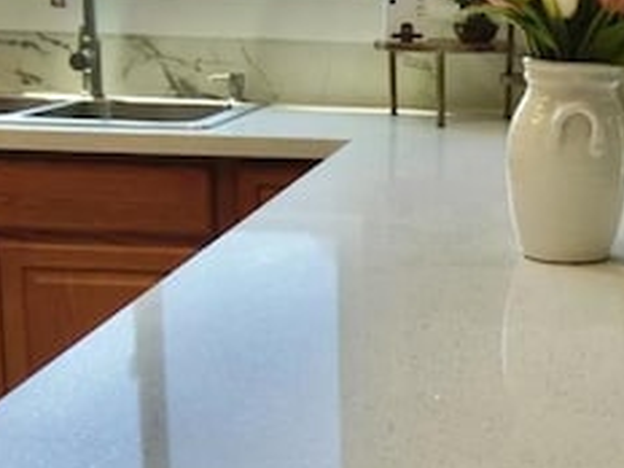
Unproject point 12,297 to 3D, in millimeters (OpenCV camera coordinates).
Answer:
(-582, 127, 2320)

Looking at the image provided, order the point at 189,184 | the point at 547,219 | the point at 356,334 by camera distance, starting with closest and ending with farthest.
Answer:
the point at 356,334
the point at 547,219
the point at 189,184

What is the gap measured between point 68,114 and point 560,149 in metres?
1.81

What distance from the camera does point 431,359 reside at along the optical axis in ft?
2.60

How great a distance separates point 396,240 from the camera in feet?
3.87

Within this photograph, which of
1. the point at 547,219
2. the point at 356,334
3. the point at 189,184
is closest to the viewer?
the point at 356,334

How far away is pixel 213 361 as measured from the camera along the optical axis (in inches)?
31.4

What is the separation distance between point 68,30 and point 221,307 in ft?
6.77

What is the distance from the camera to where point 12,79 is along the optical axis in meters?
2.89

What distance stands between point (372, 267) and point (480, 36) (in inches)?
54.5

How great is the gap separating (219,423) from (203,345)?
6.2 inches

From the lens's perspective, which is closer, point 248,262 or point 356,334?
point 356,334

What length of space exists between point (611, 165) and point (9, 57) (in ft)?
6.98

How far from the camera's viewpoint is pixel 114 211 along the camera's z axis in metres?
2.24

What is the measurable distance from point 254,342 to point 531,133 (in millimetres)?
403

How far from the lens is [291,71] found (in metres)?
2.74

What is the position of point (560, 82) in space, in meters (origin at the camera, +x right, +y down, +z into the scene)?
(0.25, -0.15, 1.07)

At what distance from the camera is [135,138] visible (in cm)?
217

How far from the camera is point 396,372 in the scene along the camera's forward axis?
767 millimetres

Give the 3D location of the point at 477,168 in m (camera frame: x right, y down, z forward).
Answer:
(0.26, -0.10, 1.69)

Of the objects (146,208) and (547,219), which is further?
(146,208)

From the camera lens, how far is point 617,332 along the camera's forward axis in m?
0.85
